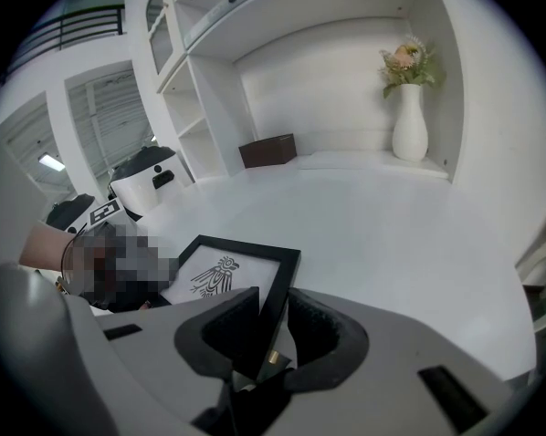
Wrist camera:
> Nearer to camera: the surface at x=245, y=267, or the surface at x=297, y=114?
The surface at x=245, y=267.
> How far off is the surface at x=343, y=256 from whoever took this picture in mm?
Approximately 136 mm.
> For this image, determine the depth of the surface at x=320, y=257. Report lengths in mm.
Approximately 145 mm.
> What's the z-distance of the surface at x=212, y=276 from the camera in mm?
Approximately 135 mm.
